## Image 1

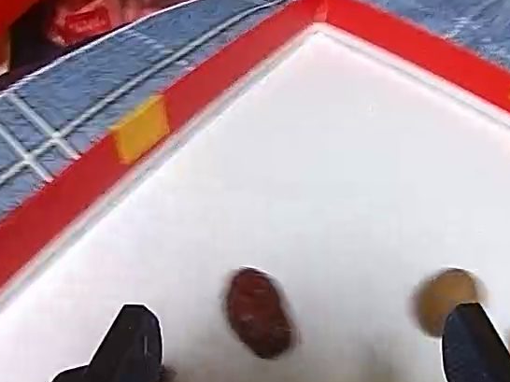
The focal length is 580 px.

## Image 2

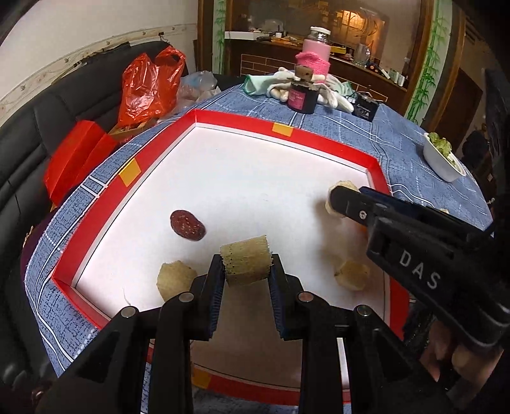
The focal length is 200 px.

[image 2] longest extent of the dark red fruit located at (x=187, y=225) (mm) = 30
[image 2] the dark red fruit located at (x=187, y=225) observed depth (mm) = 140
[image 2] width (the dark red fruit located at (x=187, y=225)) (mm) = 19
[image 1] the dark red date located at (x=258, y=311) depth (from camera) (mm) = 169
